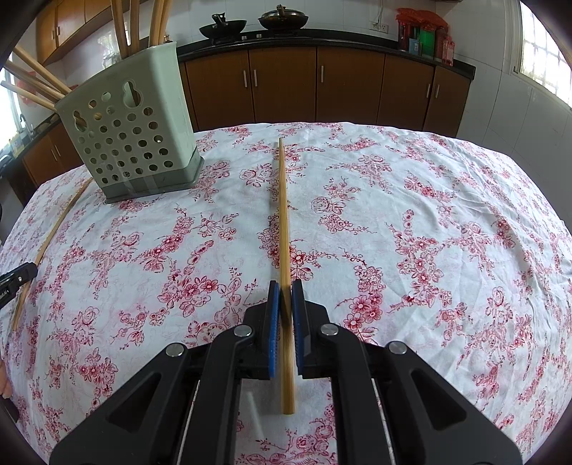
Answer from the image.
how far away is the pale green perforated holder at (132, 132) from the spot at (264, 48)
114.1 cm.

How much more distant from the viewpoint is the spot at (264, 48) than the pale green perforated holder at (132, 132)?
72.3 cm.

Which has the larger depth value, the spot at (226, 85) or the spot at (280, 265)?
The spot at (226, 85).

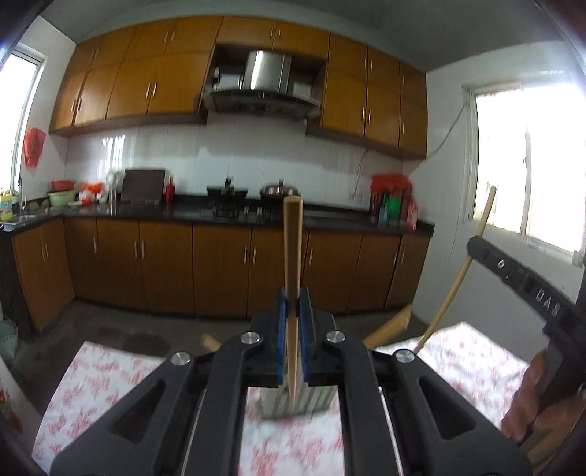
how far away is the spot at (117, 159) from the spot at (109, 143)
20.3 cm.

